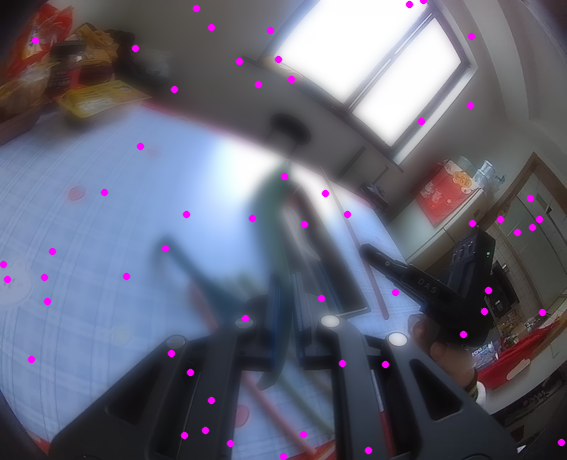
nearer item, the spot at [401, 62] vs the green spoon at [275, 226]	the green spoon at [275, 226]
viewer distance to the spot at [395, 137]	64.6 in
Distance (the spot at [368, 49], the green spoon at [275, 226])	63.6 in
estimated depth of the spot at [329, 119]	50.4 in
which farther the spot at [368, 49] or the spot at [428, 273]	the spot at [428, 273]
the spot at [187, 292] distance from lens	7.8 in
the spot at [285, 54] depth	39.9 in
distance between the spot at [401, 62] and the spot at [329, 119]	31.9 in
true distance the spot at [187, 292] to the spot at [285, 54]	54.6 in
